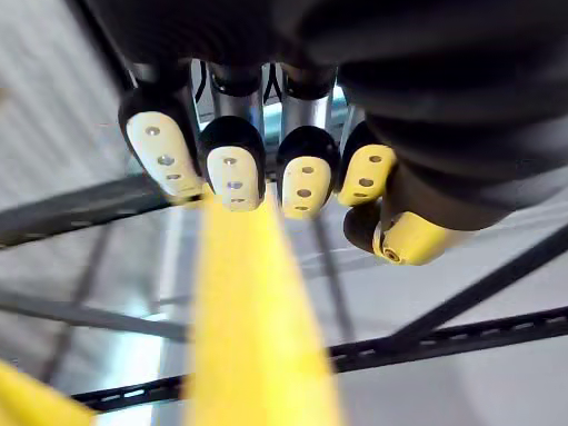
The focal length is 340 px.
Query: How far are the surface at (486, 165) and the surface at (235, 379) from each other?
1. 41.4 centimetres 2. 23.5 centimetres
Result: 2
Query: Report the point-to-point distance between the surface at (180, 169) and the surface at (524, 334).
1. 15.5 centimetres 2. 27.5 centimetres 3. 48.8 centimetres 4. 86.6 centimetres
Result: 4
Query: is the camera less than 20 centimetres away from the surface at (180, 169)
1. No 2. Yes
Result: 2
